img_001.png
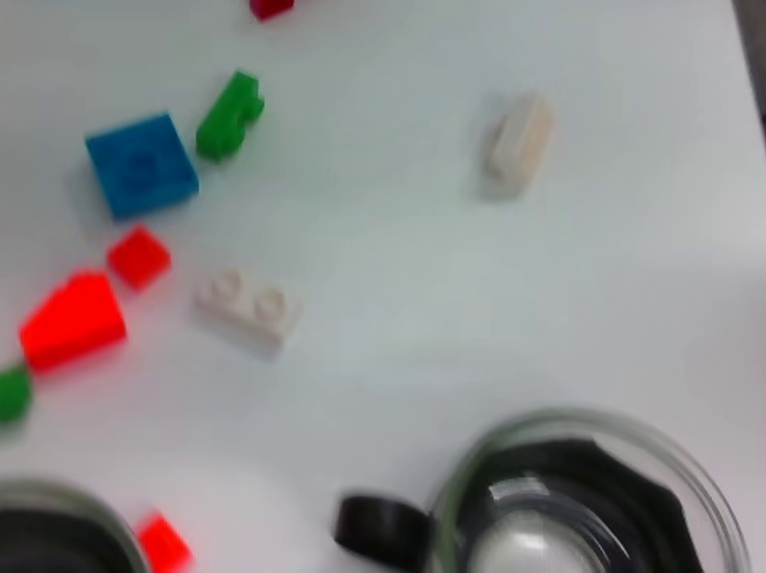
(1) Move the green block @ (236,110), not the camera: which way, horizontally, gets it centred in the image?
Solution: right
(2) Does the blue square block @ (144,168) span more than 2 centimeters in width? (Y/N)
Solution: Y
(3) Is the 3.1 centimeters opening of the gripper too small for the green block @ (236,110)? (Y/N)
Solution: N
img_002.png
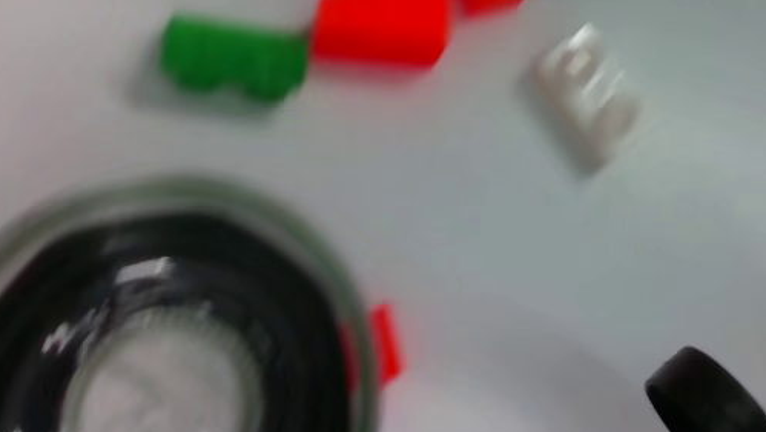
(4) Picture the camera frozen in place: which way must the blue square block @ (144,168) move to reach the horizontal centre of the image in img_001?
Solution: right
